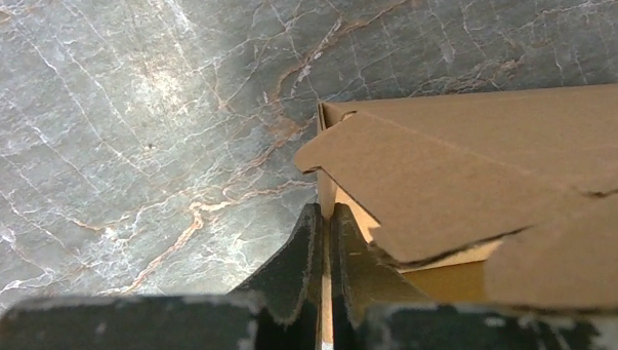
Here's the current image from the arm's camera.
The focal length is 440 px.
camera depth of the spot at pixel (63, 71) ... 15 cm
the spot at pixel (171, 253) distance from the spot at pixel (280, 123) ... 7 cm
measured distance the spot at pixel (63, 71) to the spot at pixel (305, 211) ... 9 cm
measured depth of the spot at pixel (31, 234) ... 17 cm
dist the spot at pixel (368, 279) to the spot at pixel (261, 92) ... 9 cm
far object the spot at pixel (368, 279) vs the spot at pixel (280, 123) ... the spot at pixel (280, 123)
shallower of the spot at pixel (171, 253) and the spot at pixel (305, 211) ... the spot at pixel (305, 211)
